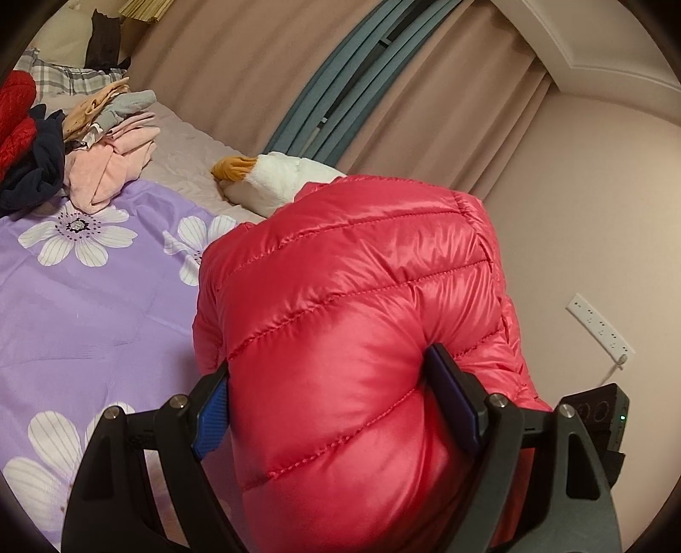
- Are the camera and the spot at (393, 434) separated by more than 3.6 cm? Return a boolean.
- true
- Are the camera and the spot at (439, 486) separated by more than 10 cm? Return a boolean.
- false
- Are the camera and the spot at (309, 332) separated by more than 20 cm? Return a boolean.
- false
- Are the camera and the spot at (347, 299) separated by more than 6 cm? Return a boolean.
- true
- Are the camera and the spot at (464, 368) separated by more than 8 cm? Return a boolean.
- true
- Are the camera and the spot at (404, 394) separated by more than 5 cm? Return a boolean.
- true
